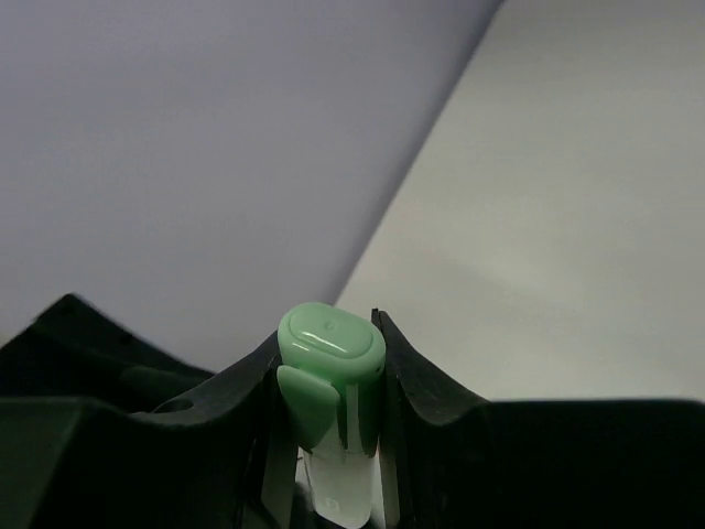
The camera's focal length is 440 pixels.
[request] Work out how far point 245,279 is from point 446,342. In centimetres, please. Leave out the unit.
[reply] 29.4
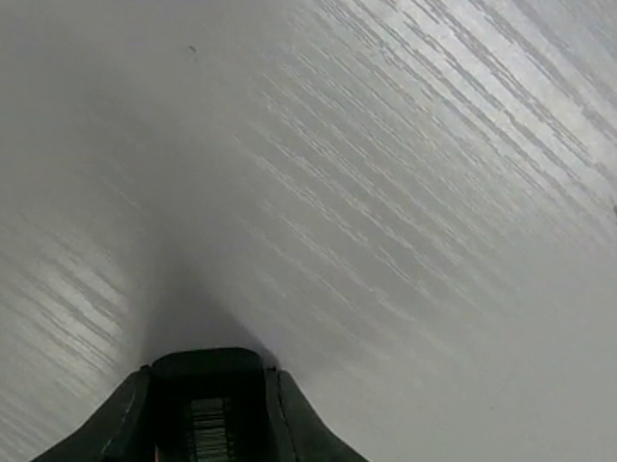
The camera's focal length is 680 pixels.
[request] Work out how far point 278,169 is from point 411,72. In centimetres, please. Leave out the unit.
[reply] 3.1
